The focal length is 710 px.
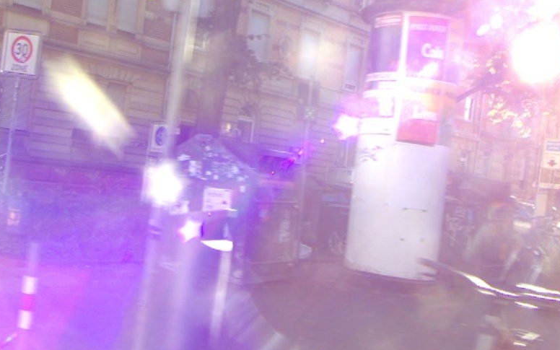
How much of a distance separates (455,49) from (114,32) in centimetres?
1679

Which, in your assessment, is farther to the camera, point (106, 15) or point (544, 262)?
point (106, 15)

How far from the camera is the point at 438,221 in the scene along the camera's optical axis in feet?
33.6

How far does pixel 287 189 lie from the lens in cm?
935

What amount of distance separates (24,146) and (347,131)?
653 inches

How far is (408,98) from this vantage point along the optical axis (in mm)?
10028

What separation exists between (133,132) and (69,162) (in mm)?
2778

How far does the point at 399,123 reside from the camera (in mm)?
10041

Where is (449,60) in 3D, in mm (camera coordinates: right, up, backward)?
(2364, 1535, -10142)

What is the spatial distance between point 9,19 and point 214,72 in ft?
42.6

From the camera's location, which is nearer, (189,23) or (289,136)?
(189,23)

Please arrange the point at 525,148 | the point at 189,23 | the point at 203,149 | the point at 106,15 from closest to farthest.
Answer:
the point at 189,23
the point at 203,149
the point at 106,15
the point at 525,148

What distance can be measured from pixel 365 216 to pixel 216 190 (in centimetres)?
243

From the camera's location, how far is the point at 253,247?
345 inches

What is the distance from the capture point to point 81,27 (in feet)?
77.5

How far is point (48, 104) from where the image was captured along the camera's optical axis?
23077 mm

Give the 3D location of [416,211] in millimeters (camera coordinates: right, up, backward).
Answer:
(1897, -488, -10038)

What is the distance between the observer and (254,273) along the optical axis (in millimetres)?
8905

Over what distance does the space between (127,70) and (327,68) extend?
10.9 meters

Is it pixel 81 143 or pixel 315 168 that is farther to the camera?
pixel 315 168

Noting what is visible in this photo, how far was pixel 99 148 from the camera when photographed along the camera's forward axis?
24701 millimetres

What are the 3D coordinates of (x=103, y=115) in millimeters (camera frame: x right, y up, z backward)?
(-6198, 1986, -24759)

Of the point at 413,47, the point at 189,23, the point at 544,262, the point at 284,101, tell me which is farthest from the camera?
the point at 284,101
